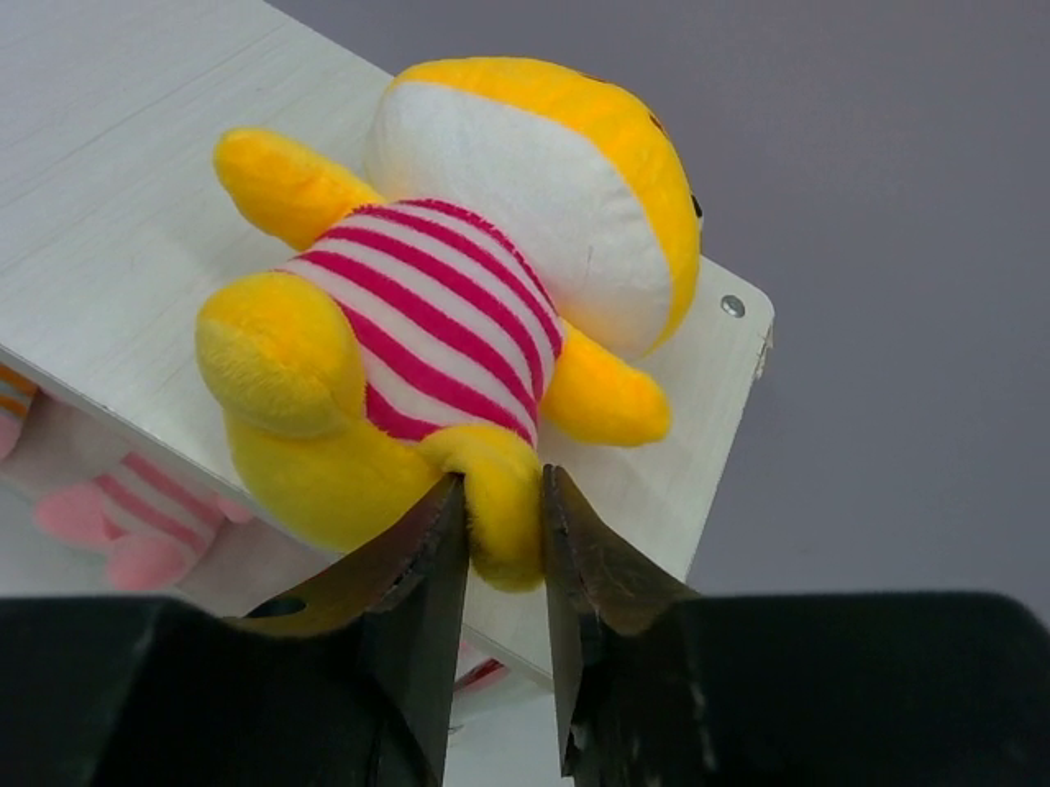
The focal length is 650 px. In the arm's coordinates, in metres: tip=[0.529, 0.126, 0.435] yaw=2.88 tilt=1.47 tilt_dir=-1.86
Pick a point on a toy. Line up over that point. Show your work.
Toy: at (465, 291)
Going straight down, the gripper lands at: (505, 482)
Offset right in the image ≈ -0.015 m
Offset up in the image ≈ 0.044 m
Image right, in the arm's axes = (cos(yaw), sin(yaw)) = (cos(2.88), sin(2.88)) = (-0.966, 0.259)
Image up, in the arm's axes = (-sin(yaw), cos(yaw)) = (-0.259, -0.966)
Move = offset right × image right + offset up × image up = -0.015 × (-0.966, 0.259) + 0.044 × (-0.259, -0.966) = (0.003, -0.046) m
Target = tip + move = (0.529, 0.126) + (0.003, -0.046) = (0.532, 0.080) m
Length of the move = √(0.003² + (-0.046)²) = 0.046 m
Already lined up (within 0.02 m)? 0.046 ≥ 0.02, so no
